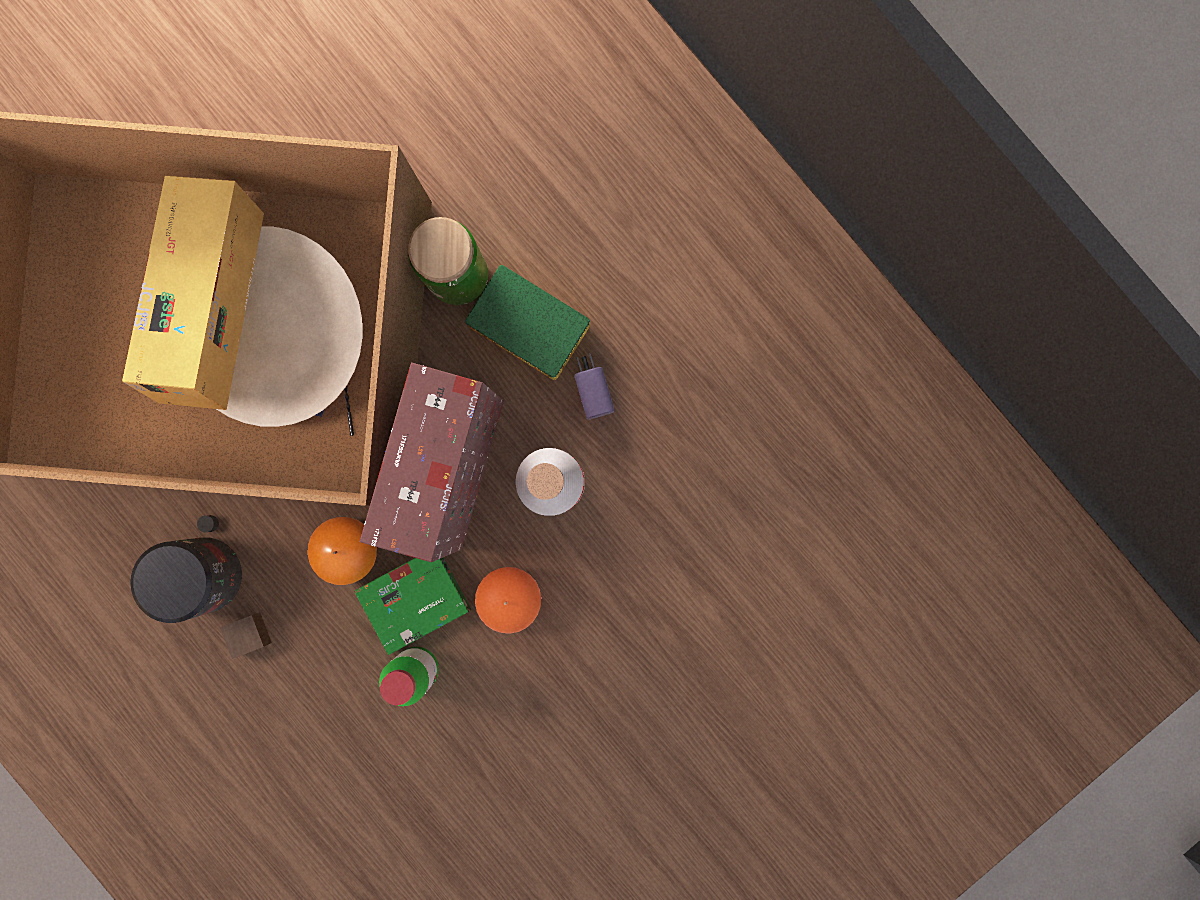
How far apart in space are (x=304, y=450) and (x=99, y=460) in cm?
20.3

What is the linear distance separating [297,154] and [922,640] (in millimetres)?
747

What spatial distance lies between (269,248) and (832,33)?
56.6 cm

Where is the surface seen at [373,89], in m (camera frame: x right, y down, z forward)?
(-0.226, -0.360, 1.331)

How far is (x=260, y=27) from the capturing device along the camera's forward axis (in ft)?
4.371

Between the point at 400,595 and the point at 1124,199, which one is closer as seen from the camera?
the point at 400,595

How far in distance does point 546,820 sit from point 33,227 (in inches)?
30.55

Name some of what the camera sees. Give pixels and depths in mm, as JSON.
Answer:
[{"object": "bottle", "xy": [408, 676], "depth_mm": 1189}, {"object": "cap", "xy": [207, 523], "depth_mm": 1300}]

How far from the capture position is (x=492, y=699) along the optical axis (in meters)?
1.313

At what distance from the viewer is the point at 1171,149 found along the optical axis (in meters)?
1.947

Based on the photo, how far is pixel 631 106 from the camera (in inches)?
52.36

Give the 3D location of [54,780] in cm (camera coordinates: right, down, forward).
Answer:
(-53.6, 32.5, 131.1)

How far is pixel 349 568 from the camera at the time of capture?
1262 millimetres

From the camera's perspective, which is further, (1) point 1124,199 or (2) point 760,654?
(1) point 1124,199

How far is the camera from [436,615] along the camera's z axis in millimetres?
1287

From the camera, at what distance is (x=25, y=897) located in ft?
6.292

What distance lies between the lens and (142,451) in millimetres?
1318

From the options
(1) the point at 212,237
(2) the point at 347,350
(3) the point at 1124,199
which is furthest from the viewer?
(3) the point at 1124,199
